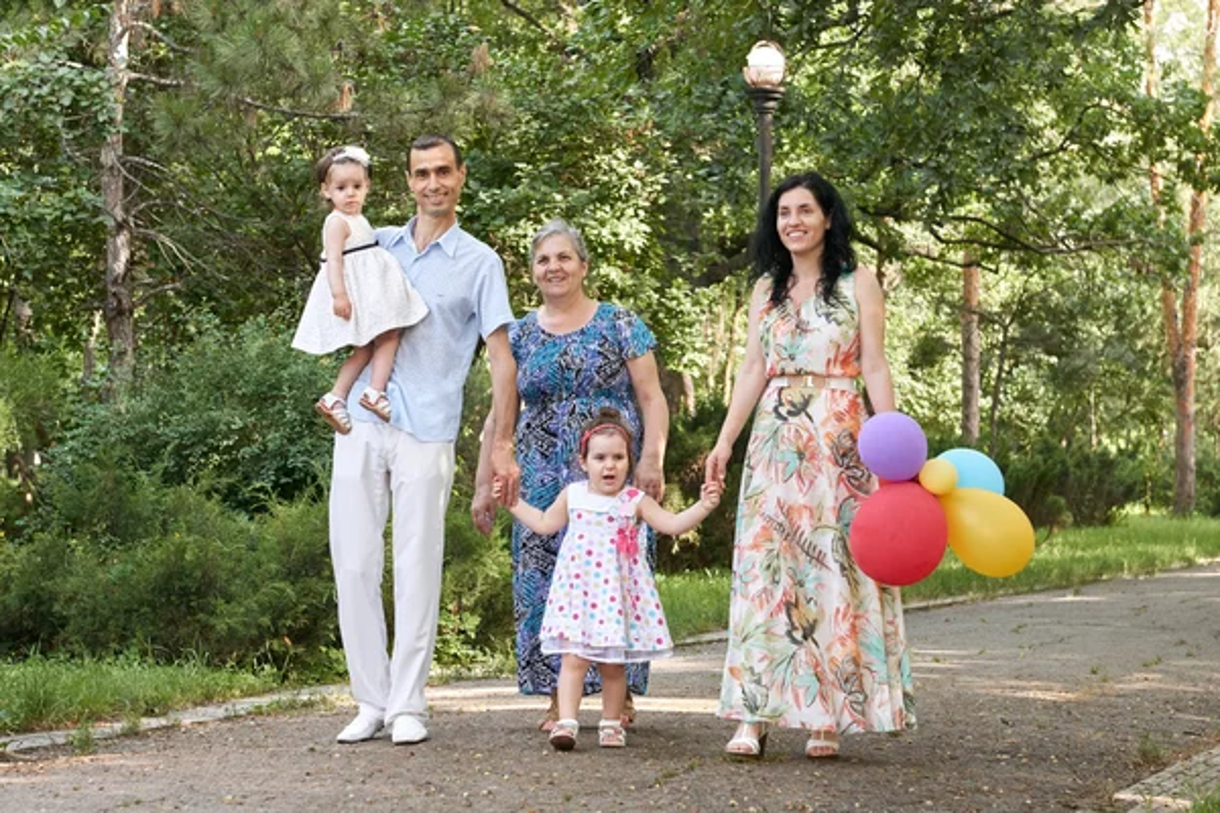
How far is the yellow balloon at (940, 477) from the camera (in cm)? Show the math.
Edges: (917, 477), (957, 477)
Physical size ≈ 14.4 cm
Size in pixels = 957 - 917 = 40 px
Focal length ≈ 1860 px
Depth = focal length × physical size / size in pixels = 1860 × 14.4 / 40 = 669.6 cm
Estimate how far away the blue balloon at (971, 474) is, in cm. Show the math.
Edges: (938, 458), (999, 468)
Physical size ≈ 22.7 cm
Size in pixels = √((999 - 938)² + (468 - 458)²) = 62 px
Depth = focal length × physical size / size in pixels = 1860 × 22.7 / 62 = 681.0 cm
